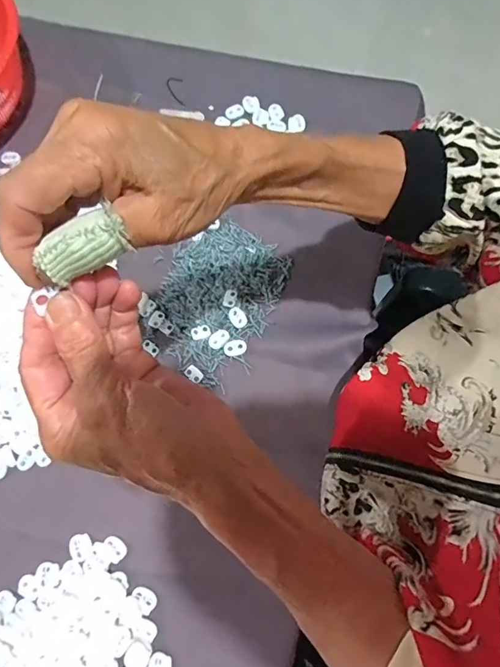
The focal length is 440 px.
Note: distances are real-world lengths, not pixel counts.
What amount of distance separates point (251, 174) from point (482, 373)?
21.5cm

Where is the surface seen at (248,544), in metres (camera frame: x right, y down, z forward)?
(-0.001, 0.105, 0.217)

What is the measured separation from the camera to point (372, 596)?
9.77 inches

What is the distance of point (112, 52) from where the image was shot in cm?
54.6

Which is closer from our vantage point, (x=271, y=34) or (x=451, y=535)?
(x=451, y=535)

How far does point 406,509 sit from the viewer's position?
0.33 m

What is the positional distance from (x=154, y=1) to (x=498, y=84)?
119.8 cm

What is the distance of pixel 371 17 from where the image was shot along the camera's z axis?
146.5cm

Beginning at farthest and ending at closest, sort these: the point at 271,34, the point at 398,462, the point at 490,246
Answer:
the point at 271,34 > the point at 398,462 > the point at 490,246

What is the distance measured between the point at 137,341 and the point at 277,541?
0.421 feet

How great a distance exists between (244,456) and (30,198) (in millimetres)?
150

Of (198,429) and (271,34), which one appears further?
(271,34)

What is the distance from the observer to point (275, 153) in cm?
21.1

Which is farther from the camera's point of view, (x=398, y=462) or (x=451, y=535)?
(x=398, y=462)

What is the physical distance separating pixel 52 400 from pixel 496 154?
0.29 m

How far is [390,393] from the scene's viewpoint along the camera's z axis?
1.192 feet

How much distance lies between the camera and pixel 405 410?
0.35 meters

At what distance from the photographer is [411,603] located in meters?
0.25

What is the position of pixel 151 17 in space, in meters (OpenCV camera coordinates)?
(-0.359, -1.144, 1.602)

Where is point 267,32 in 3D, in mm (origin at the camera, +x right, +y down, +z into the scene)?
(64, -1096, 1614)

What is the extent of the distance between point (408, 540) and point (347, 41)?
1735 millimetres

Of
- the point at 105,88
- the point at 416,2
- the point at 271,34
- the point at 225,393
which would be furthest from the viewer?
the point at 271,34

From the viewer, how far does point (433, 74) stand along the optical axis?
152.7 centimetres
